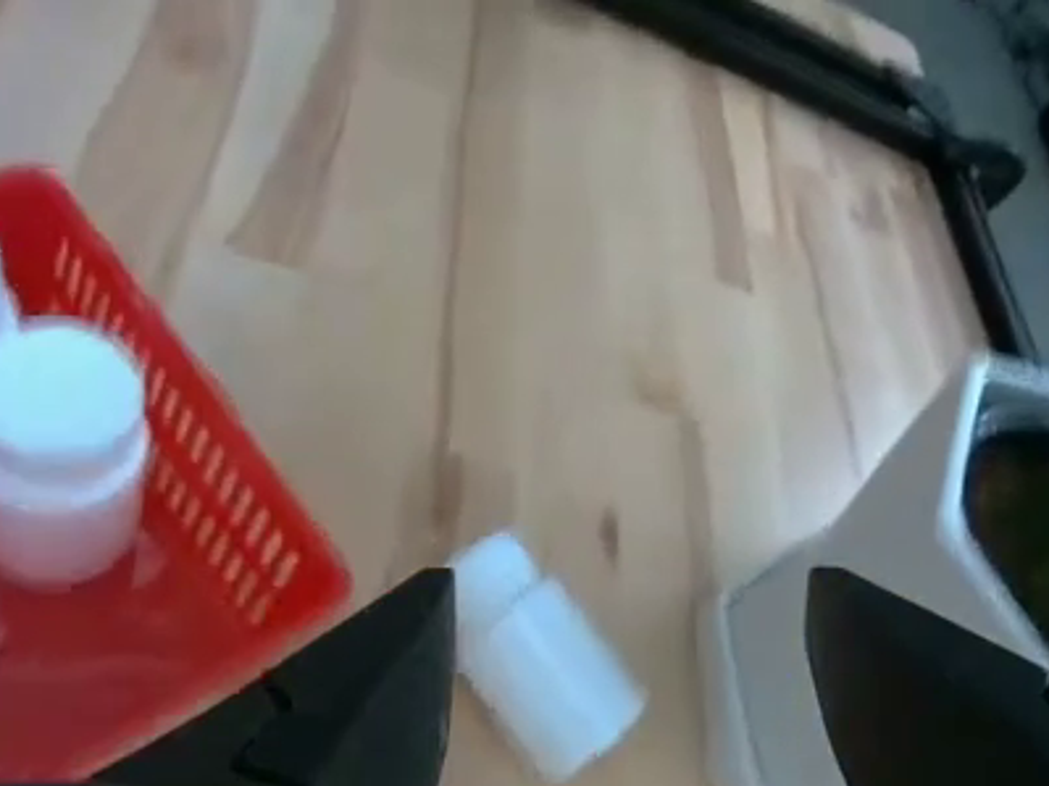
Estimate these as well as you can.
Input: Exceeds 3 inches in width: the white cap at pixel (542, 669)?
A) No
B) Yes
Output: A
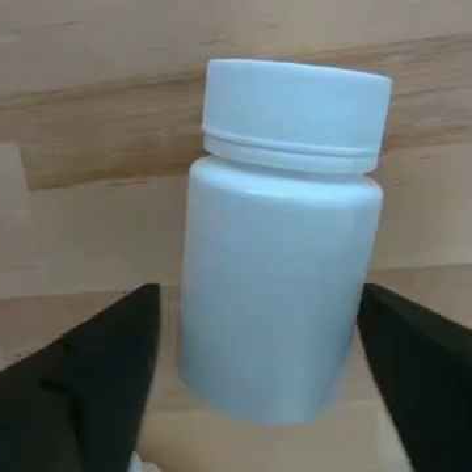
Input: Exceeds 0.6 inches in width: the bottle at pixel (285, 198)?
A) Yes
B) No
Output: A
